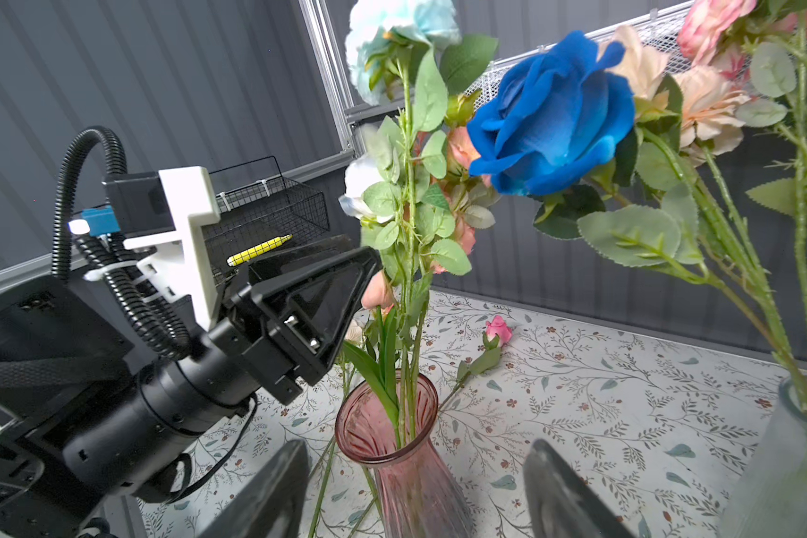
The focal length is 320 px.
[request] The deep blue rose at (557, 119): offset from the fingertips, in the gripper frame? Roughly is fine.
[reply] In the end effector's frame, the offset from the fingertips to the deep blue rose at (557, 119) is 6 centimetres to the right, 8 centimetres up and 8 centimetres forward.
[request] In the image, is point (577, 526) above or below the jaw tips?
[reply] In the image, point (577, 526) is below the jaw tips.
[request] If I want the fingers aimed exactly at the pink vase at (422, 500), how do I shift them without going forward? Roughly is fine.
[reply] Adjust 1 centimetre to the right and 23 centimetres down.
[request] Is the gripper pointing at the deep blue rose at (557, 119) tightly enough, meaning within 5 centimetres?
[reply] no
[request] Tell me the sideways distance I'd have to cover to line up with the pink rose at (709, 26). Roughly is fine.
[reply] 23 centimetres to the right or so.
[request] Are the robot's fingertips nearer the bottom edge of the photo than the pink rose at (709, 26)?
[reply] Yes.
